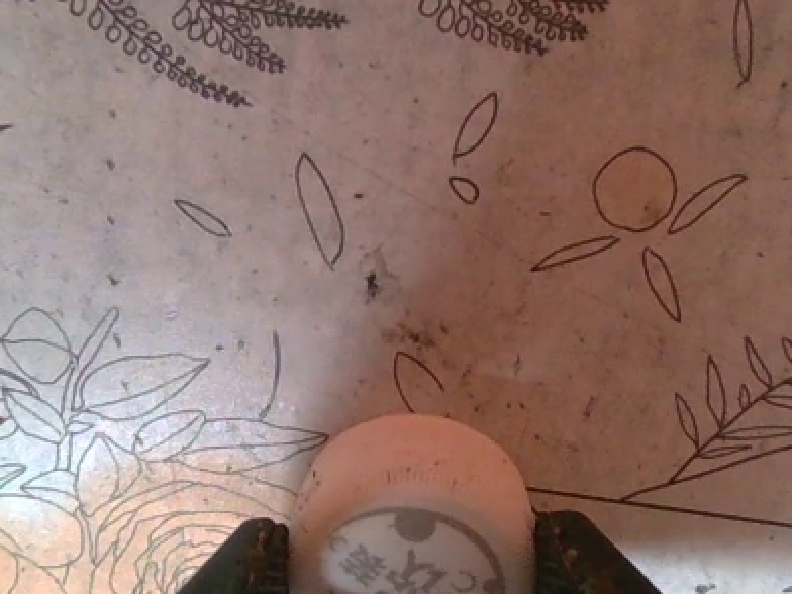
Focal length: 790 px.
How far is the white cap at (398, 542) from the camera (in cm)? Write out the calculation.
True size ~ 2.8 cm
Opposite edges: (291, 542), (532, 542)
Size in pixels = 532 - 291 = 241 px
Distance = focal length * true size / size in pixels = 790 * 2.8 / 241 = 9.2 cm
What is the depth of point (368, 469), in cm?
9.0
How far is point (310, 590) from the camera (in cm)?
9.2
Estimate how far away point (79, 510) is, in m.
0.104
